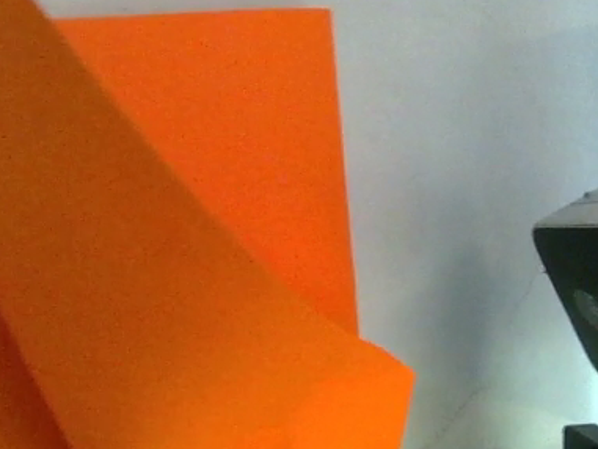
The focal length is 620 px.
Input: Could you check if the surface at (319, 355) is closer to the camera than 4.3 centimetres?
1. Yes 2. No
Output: 2. No
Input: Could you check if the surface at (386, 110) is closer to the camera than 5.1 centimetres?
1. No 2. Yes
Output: 1. No
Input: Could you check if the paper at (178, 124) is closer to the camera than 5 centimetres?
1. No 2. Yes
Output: 1. No
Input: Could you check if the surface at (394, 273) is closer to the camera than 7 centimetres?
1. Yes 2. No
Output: 2. No
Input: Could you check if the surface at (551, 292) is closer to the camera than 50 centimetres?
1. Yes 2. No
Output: 1. Yes
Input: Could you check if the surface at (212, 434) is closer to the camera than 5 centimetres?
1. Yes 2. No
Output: 2. No
